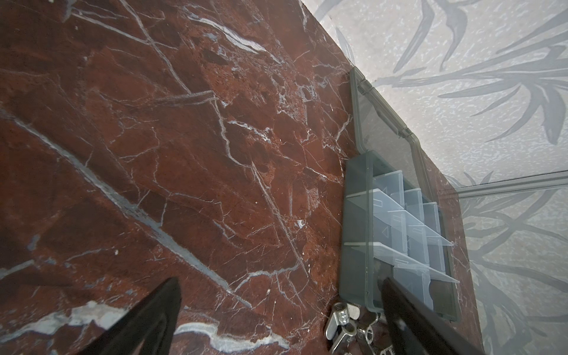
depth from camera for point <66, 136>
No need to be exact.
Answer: Close to 14 centimetres.
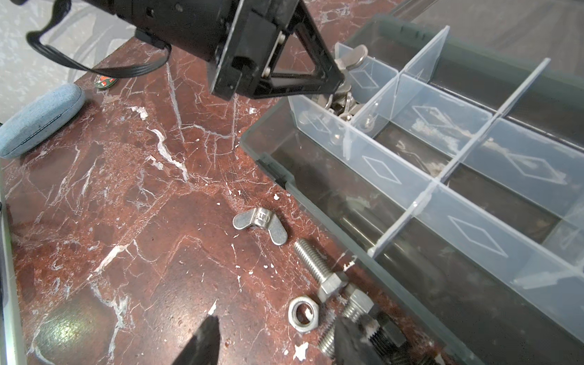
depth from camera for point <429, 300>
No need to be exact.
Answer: Close to 18 centimetres.
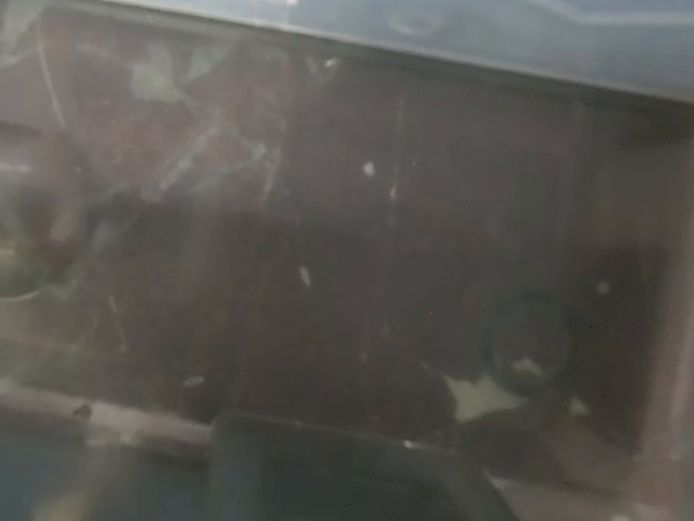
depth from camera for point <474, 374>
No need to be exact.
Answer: Close to 10 centimetres.
